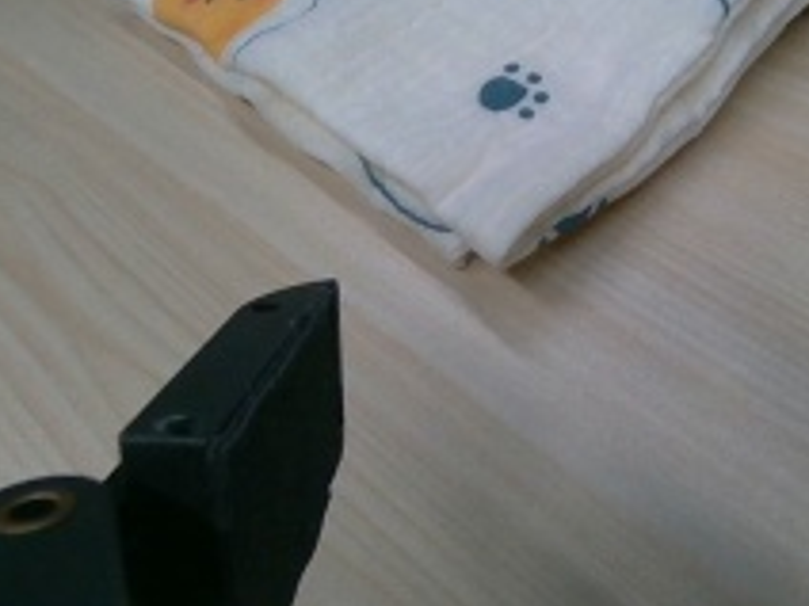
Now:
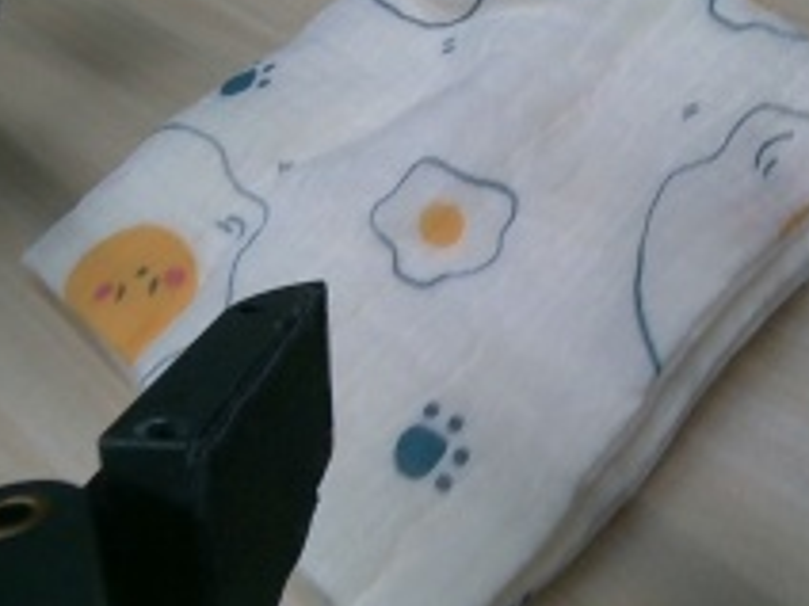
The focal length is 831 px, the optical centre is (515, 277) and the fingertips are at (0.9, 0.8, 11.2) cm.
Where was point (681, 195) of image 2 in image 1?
out of view
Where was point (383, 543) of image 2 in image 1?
[471, 152]
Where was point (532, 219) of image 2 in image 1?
out of view
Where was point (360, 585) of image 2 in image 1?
[450, 184]
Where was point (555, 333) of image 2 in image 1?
[624, 8]
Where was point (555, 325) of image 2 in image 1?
[624, 4]
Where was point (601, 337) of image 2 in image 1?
out of view
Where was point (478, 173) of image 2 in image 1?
out of view
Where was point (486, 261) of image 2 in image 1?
out of view
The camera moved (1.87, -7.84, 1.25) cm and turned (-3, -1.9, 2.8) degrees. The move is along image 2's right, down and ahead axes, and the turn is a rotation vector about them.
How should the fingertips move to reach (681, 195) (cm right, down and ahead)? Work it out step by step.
In image 1: out of view, so can't triangulate
Depth by eye ≈ 15.7 cm
Right of the camera = (x - centre x) * depth / focal length = (681 - 515) * 15.7 / 831 = 3.1 cm
Down from the camera = (y - centre y) * depth / focal length = (195 - 277) * 15.7 / 831 = -1.5 cm
Offset = (right, down, depth) - fingertips = (3.1, -1.5, 15.7) - (0.9, 0.8, 11.2) = (2.2, -2.3, 4.5) cm
Between the fingers? no
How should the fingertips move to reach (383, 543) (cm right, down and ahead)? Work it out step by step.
In image 1: (471, 152)
Lens distortion: small
Corrected for the turn = (471, 152) rotated by (3, 1.9, -2.8) degrees = (491, 109)
Parallax in y = 109 - 543 = -434 px
Pixels from centre = 109 - 277 = -168 px
Depth = (focal length * move down - pixels from centre * move ahead) / parallax = (831 * (-7.84) - (-168) * 1.25) / (-434) = (-6515.04 - (-210)) / (-434) = -6305.04 / (-434) = 14.5 cm
Right of the camera = (x - centre x) * depth / focal length = (383 - 515) * 14.5 / 831 = -2.3 cm
Down from the camera = (y - centre y) * depth / focal length = (543 - 277) * 14.5 / 831 = 4.6 cm
Offset = (right, down, depth) - fingertips = (-2.3, 4.6, 14.5) - (0.9, 0.8, 11.2) = (-3.2, 3.8, 3.3) cm
Between the fingers? no
